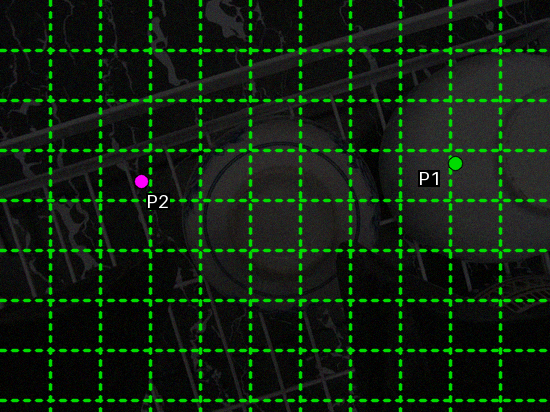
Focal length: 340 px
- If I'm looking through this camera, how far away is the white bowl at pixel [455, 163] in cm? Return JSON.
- {"value_cm": 15.7}
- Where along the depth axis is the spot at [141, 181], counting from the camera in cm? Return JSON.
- {"value_cm": 24.9}
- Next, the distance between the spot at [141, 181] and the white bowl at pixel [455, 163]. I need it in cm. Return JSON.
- {"value_cm": 20.5}
